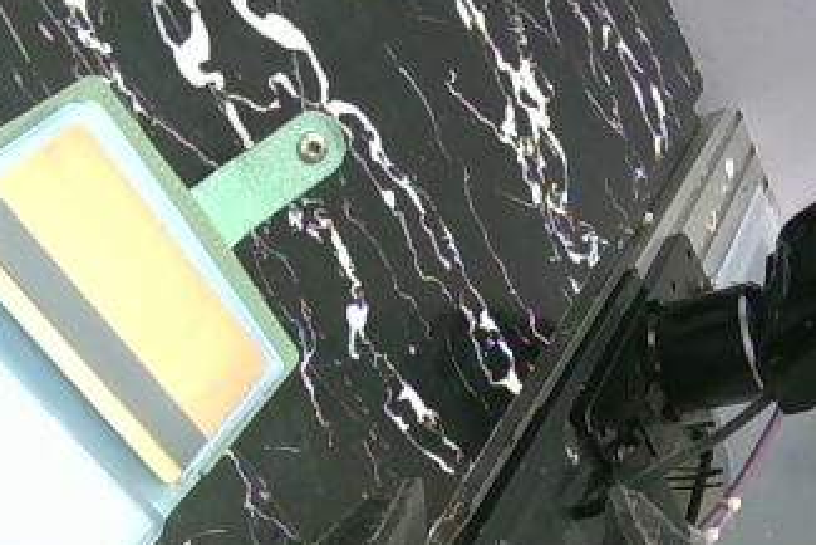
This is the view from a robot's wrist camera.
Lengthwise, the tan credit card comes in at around 9 cm.
